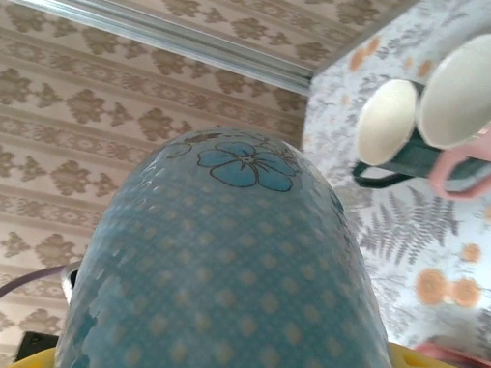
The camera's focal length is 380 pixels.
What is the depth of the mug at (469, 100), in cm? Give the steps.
True size ~ 12.2 cm
Edge pixels: (469, 42), (469, 198)
Size in pixels = 198 - 42 = 156 px
Depth = focal length * true size / size in pixels = 380 * 12.2 / 156 = 29.7 cm
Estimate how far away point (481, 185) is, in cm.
31.7
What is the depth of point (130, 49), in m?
0.745
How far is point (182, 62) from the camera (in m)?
0.774
